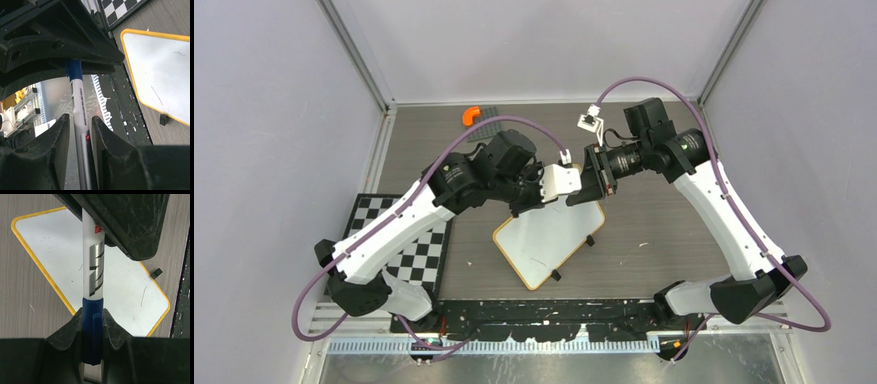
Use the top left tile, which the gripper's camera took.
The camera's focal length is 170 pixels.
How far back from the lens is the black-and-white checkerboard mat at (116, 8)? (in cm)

54 centimeters

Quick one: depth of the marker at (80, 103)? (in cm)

13 centimeters

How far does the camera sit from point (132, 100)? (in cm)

49 centimeters

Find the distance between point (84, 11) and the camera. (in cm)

16 centimeters

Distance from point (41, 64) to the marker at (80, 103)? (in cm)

5 centimeters

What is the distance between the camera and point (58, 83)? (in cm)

76 centimeters

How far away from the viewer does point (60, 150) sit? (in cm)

8 centimeters

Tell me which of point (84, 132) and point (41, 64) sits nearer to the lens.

point (84, 132)

